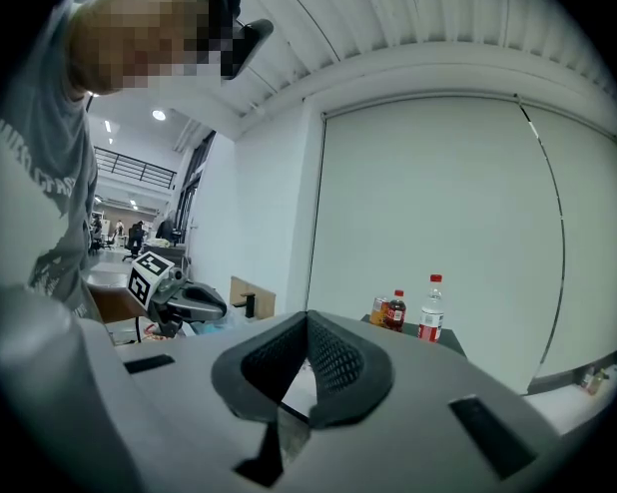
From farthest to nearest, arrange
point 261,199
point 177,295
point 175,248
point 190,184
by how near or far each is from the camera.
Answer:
1. point 190,184
2. point 175,248
3. point 261,199
4. point 177,295

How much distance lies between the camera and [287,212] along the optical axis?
3.230ft

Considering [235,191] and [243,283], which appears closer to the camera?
[243,283]

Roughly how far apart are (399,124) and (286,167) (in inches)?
35.56

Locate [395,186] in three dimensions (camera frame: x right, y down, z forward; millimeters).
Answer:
(534, -368, 809)

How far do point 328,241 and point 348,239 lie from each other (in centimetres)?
14.1

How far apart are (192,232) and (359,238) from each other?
2491 millimetres

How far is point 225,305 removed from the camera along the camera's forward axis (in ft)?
0.83

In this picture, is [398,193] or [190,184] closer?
[398,193]

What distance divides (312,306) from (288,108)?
5.891 feet

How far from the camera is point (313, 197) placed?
1.08 m

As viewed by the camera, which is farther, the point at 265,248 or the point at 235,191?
the point at 235,191

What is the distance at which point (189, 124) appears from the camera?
295.1cm

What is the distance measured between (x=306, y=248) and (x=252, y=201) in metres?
0.65

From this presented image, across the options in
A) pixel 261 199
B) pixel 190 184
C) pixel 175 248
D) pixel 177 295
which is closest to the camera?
pixel 177 295

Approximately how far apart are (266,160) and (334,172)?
0.63m

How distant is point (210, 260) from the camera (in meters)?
1.58

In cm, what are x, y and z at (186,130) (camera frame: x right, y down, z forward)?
(-372.2, -349.1, 311.7)

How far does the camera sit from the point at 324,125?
1130mm

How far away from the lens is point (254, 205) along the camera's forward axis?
3.938 ft

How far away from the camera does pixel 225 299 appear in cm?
132.7

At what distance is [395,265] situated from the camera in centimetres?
77.7

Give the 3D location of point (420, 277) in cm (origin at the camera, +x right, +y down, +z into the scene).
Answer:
(60.1, 17.2, 69.4)
